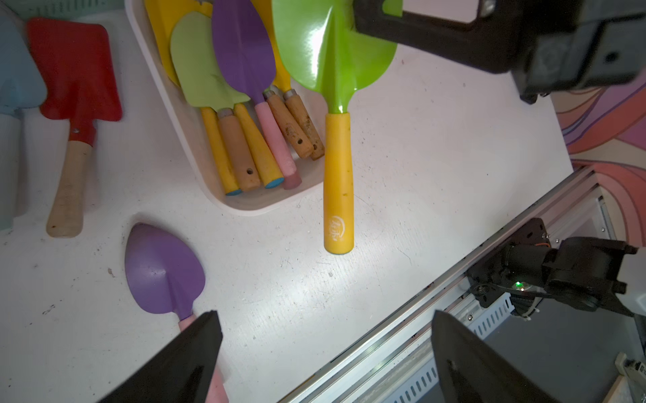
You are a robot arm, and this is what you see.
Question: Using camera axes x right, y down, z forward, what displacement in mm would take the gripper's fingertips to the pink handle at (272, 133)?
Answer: [-60, -122, 170]

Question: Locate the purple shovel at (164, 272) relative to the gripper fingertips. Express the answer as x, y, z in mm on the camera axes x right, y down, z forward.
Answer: [-178, 27, 157]

